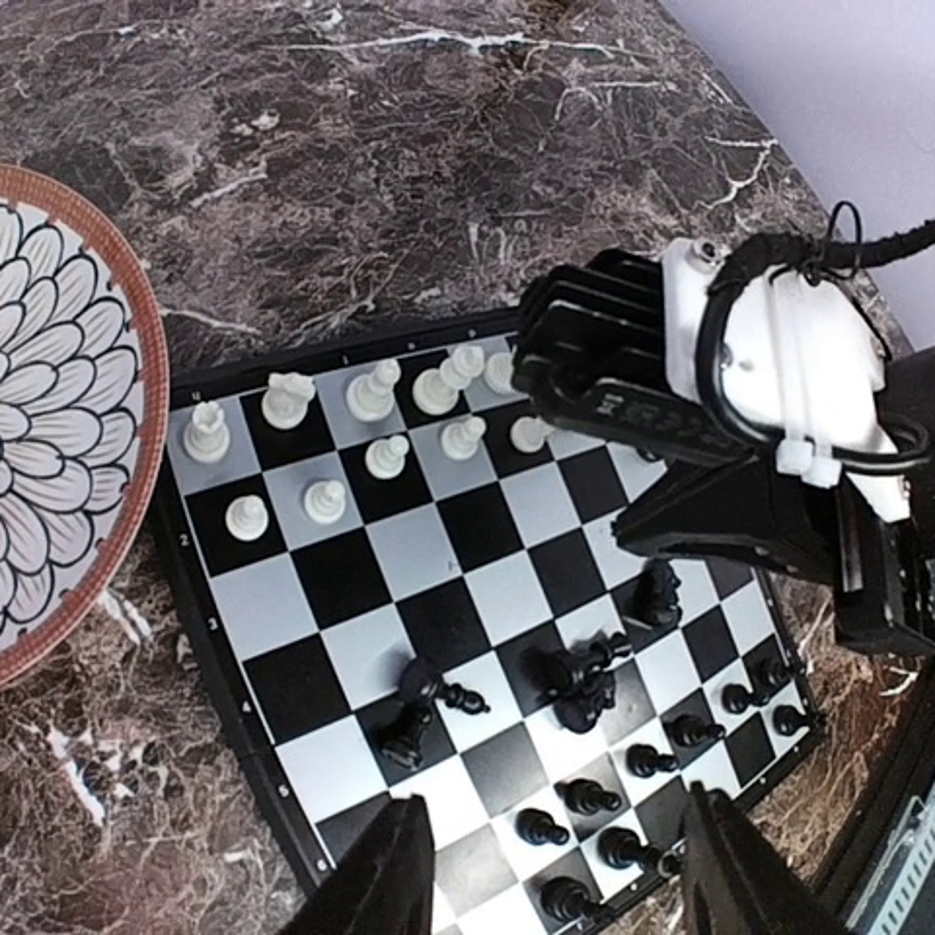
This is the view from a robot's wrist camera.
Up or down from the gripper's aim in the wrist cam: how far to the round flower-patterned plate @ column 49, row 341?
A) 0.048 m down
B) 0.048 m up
B)
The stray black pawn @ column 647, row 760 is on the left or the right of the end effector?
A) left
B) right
B)
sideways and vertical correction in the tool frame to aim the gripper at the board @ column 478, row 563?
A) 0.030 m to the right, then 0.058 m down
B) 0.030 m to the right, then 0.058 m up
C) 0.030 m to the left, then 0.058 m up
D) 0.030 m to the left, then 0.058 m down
D)
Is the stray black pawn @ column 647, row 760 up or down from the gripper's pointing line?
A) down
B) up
A)
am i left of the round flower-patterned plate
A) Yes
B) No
B)
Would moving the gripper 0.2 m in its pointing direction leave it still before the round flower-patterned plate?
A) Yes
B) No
B)
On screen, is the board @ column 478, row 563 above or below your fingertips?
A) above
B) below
A)
